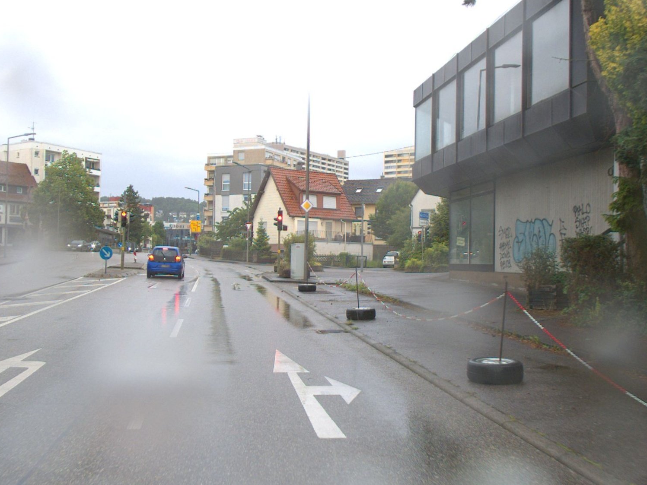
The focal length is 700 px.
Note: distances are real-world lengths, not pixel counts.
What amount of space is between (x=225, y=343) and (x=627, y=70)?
6.98m

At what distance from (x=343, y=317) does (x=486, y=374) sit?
7.22 metres

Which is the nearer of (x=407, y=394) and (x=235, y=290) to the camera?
(x=407, y=394)

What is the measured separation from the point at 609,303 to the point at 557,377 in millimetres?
5088

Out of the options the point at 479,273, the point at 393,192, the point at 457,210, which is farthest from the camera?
the point at 393,192

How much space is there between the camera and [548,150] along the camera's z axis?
58.5ft

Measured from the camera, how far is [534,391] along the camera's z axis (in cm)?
718

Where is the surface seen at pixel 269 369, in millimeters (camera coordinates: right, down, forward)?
(-669, 1495, 8617)

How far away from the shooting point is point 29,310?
50.0 ft

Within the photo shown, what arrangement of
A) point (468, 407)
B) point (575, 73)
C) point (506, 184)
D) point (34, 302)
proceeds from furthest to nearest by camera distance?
point (506, 184) → point (34, 302) → point (575, 73) → point (468, 407)

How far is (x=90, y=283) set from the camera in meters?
25.3

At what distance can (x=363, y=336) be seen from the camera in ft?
38.7

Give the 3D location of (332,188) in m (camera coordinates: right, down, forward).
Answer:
(0.91, -5.21, 70.79)

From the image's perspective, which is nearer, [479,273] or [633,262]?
[633,262]

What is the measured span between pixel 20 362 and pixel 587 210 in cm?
1395

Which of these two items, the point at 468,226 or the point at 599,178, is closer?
the point at 599,178

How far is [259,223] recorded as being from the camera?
236 ft

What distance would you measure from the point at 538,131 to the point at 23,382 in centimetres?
1355

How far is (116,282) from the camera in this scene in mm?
26154

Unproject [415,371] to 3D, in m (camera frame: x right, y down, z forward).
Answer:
(1.14, 1.52, 8.67)

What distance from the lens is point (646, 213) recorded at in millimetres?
12531

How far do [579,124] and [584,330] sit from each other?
6.16 meters

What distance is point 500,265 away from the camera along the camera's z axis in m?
22.8
